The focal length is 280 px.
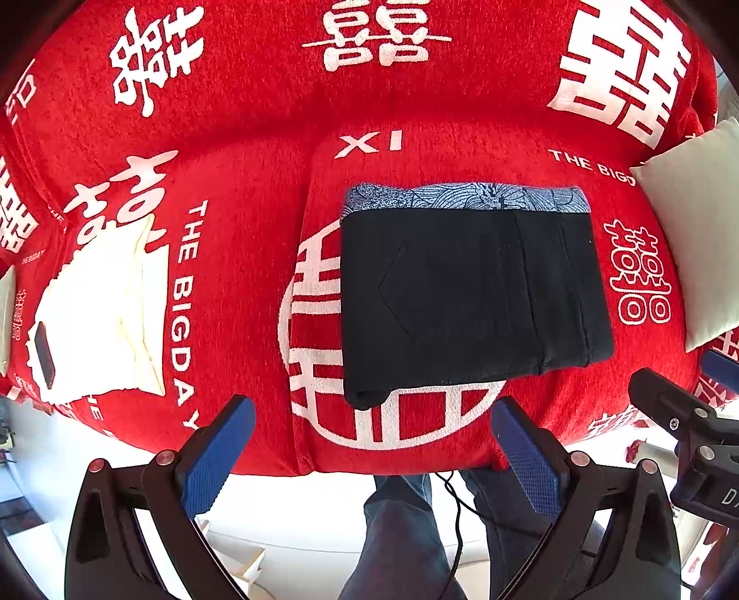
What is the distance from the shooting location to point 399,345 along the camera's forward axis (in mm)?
223

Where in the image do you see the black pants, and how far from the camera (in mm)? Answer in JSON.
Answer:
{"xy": [470, 296], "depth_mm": 229}

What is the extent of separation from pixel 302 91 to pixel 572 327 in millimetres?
424

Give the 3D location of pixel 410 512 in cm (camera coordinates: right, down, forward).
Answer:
(5.7, 29.1, 34.8)

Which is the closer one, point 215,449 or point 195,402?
point 215,449

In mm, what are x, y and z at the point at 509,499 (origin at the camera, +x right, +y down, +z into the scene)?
(174, 234, 277)

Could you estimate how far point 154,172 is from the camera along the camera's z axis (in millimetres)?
361

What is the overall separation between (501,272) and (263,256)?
10.54 inches

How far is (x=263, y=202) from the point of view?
34.6cm

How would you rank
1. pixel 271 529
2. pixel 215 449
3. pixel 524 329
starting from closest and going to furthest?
pixel 215 449, pixel 524 329, pixel 271 529

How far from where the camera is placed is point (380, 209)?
24.4cm

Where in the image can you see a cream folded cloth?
[106, 319]

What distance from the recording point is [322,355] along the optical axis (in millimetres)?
300

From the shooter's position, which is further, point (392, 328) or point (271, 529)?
point (271, 529)

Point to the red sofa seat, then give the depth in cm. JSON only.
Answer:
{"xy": [250, 240], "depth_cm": 33.0}

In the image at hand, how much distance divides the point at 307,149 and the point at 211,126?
16.2cm

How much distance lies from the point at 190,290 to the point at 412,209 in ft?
0.912

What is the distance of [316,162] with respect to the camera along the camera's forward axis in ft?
1.229

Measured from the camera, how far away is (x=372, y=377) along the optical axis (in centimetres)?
22.0

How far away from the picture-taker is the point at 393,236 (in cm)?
23.9
